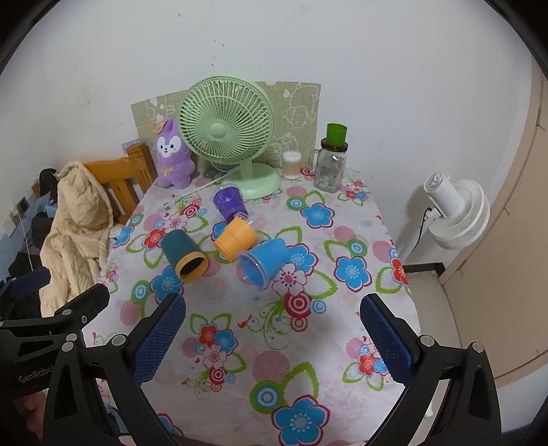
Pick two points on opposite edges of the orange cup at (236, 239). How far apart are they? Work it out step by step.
Physical size ≈ 8.0 cm
Edge pixels: (221, 255), (250, 226)
Size in the image = sqrt((250 - 221)^2 + (255 - 226)^2) = 41 px
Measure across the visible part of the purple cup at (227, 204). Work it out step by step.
Physical size ≈ 6.4 cm
Edge pixels: (217, 208), (242, 199)
Size in the image = sqrt((242 - 217)^2 + (208 - 199)^2) = 27 px
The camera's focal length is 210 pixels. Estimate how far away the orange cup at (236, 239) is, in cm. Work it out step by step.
Distance from the camera = focal length * physical size / size in the image = 210 * 8.0 / 41 = 41.0 cm
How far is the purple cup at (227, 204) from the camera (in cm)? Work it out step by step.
Distance from the camera = focal length * physical size / size in the image = 210 * 6.4 / 27 = 49.8 cm
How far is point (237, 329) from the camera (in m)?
0.331
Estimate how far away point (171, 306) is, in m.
0.093
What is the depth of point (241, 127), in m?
0.380
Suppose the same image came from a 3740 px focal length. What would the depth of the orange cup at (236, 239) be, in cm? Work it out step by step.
Distance from the camera = focal length * physical size / size in the image = 3740 * 8.0 / 41 = 729.8 cm
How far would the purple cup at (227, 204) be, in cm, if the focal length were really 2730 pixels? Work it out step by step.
Distance from the camera = focal length * physical size / size in the image = 2730 * 6.4 / 27 = 647.1 cm
